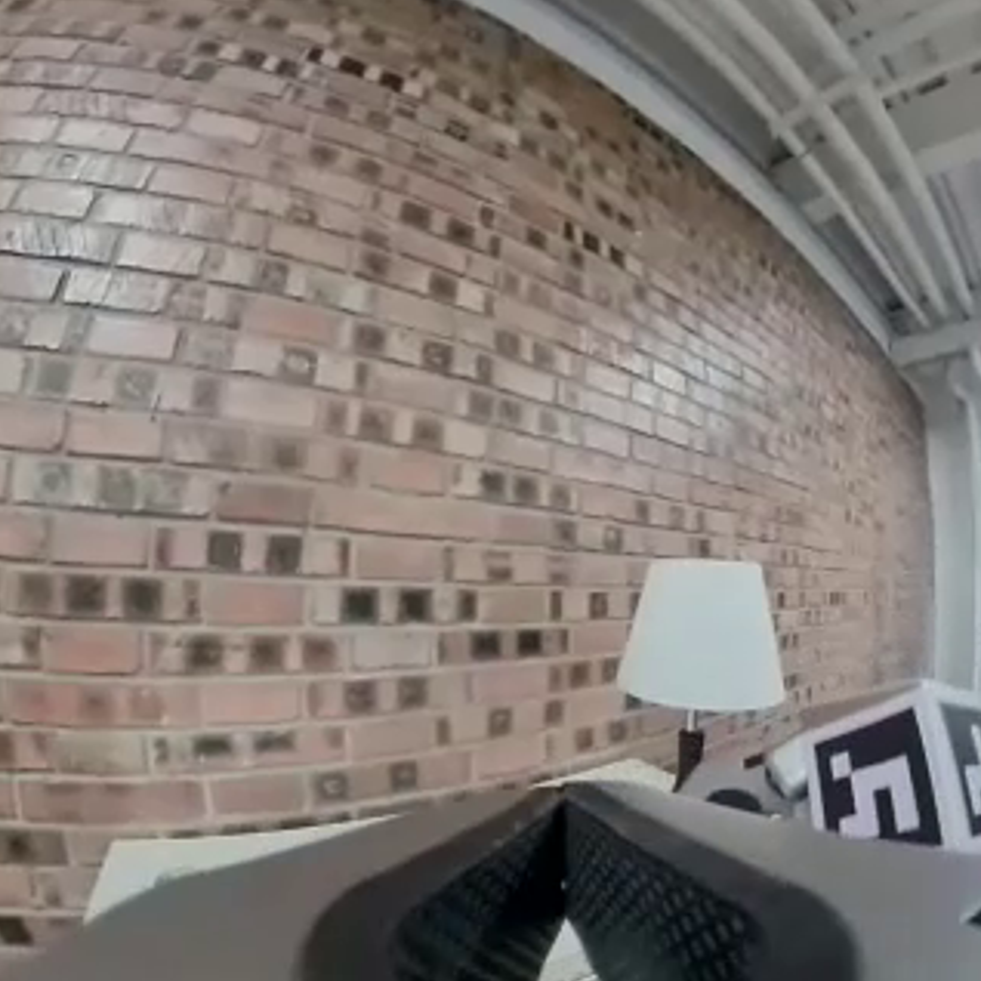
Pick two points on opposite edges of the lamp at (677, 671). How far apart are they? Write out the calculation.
Actual span ≈ 19.2 cm
Endpoints: (618, 683), (776, 653)
Apparent span = sqrt((776 - 618)^2 + (683 - 653)^2) = 161 px
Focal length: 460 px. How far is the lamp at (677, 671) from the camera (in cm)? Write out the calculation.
Depth = focal length * actual span / apparent span = 460 * 19.2 / 161 = 54.9 cm
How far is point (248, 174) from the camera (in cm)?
46.9
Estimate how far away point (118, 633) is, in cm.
40.9
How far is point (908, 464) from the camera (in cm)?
201.5
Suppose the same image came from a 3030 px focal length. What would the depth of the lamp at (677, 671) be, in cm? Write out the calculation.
Depth = focal length * actual span / apparent span = 3030 * 19.2 / 161 = 361.3 cm
